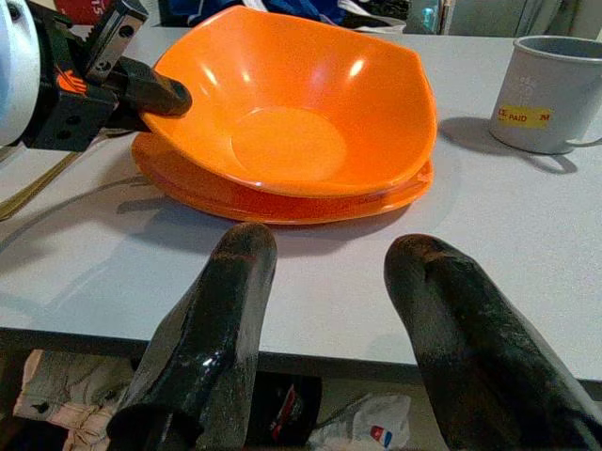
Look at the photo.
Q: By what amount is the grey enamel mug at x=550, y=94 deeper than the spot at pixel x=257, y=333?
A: around 208 mm
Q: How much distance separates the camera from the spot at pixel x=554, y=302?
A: around 189 mm
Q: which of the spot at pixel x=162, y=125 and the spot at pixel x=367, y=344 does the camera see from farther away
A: the spot at pixel x=162, y=125
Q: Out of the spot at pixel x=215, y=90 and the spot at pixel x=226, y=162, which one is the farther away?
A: the spot at pixel x=215, y=90
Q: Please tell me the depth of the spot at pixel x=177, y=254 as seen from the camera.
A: around 211 mm
